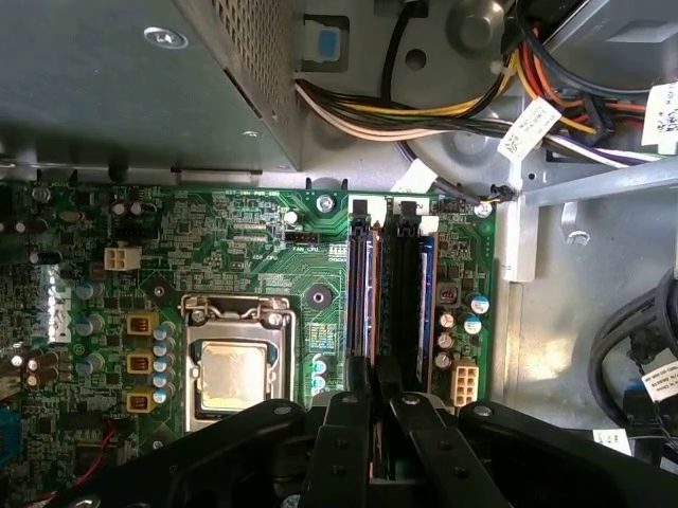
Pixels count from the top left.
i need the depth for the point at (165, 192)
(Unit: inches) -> Seen from the camera, the point at (165, 192) lies at a depth of 7.6 inches.
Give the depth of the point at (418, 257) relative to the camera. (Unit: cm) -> Relative to the camera, the point at (418, 257) sits at a depth of 17.6 centimetres.
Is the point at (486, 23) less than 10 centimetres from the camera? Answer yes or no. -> no
